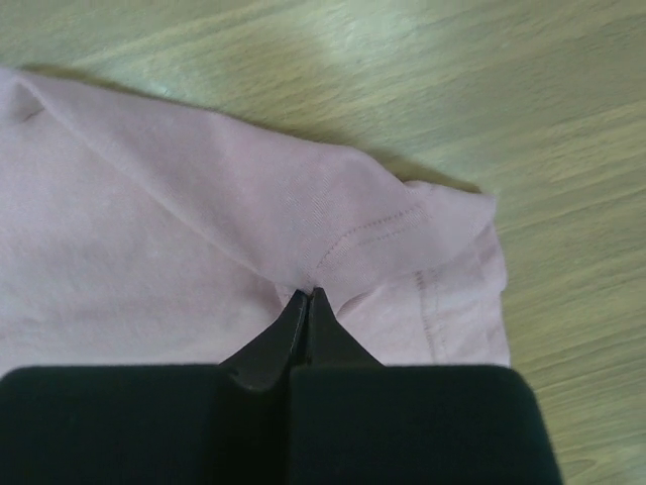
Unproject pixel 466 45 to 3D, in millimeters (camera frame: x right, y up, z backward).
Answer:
(50, 70, -139)

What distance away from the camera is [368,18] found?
0.436ft

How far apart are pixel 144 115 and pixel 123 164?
19 mm

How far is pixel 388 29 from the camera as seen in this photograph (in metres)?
0.135

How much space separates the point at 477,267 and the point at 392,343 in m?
0.051

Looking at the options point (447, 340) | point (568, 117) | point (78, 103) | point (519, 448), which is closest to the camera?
point (519, 448)

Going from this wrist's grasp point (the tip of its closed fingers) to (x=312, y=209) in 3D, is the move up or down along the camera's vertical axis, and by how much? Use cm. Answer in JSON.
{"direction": "up", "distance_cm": 3.3}

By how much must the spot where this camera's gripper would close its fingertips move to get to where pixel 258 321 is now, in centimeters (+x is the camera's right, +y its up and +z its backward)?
(-2.3, -1.4, -2.2)

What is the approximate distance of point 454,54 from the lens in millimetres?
140

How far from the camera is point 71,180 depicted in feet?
0.471

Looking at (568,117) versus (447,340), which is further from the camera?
(447,340)

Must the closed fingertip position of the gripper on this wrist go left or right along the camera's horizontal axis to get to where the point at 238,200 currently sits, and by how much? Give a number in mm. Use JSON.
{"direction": "left", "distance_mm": 27}

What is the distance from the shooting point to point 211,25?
0.130m

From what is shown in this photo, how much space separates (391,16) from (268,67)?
45 millimetres

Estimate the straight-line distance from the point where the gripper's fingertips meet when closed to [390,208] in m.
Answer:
0.046

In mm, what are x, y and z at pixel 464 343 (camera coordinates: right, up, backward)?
(64, -45, -183)

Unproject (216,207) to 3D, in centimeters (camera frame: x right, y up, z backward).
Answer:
(-4.1, 1.4, -15.0)

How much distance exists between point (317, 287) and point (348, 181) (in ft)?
0.145

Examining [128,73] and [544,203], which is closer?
[128,73]

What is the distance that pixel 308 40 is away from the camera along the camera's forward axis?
0.134 meters

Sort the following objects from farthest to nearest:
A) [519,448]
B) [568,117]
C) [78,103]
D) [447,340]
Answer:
[447,340]
[568,117]
[78,103]
[519,448]

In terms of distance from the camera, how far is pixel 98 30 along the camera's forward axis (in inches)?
5.00

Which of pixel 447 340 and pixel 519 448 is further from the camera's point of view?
pixel 447 340

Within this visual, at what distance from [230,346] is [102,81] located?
11.4 cm

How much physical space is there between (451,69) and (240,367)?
12.5cm

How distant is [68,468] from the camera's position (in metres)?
0.029

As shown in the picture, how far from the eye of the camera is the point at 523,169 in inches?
6.23
